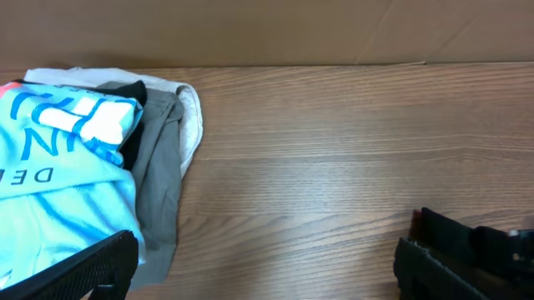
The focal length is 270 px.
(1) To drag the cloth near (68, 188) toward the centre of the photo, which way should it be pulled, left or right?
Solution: right
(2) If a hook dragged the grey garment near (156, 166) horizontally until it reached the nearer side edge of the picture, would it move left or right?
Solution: left
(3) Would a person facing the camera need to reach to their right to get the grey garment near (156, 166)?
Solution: yes
